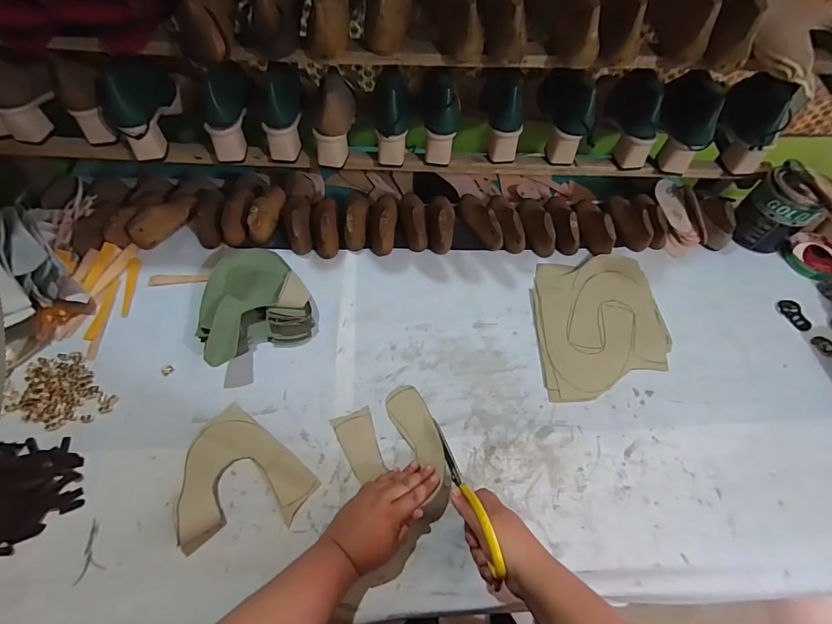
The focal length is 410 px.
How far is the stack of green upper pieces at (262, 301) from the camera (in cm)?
67.0
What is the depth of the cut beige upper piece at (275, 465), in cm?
53.8
